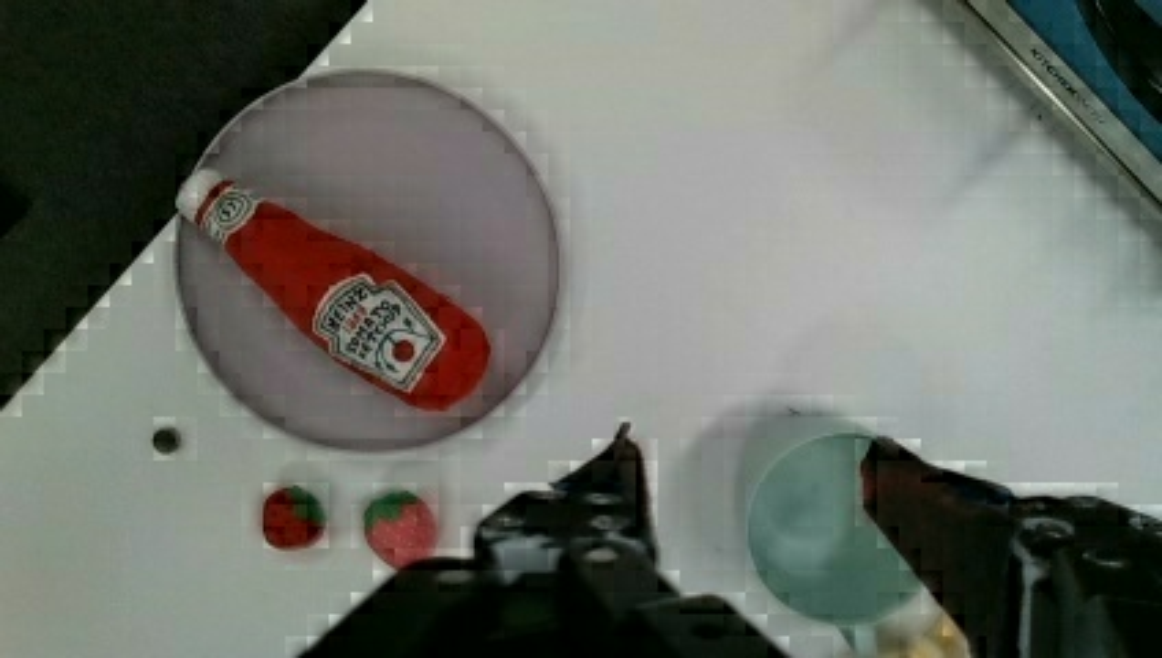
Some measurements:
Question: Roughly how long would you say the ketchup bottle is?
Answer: 8.5 inches.

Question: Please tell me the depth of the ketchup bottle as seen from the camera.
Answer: 19.5 inches.

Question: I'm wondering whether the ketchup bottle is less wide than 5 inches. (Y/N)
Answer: Y.

